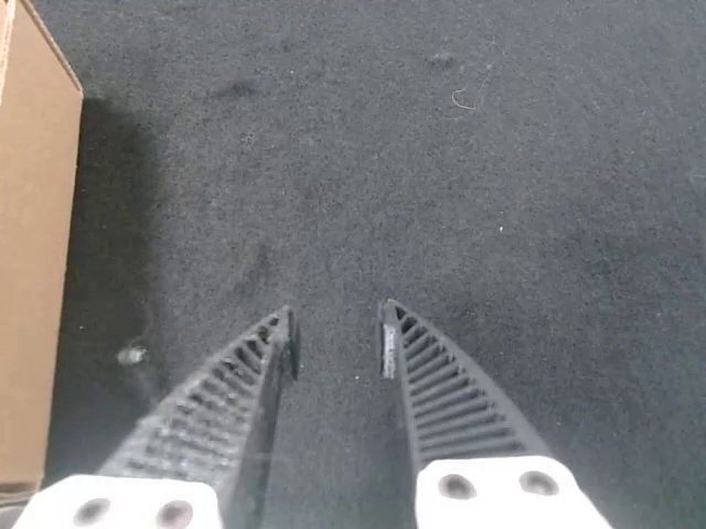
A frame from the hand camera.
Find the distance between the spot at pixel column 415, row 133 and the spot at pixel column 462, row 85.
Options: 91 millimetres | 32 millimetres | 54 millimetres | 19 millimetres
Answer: 32 millimetres
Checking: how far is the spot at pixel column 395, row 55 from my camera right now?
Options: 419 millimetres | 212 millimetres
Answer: 212 millimetres
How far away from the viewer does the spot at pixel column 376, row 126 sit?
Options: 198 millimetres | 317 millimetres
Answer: 198 millimetres
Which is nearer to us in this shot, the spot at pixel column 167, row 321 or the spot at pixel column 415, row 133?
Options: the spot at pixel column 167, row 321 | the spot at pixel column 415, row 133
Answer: the spot at pixel column 167, row 321
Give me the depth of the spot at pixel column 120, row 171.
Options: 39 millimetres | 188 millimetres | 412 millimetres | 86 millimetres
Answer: 188 millimetres
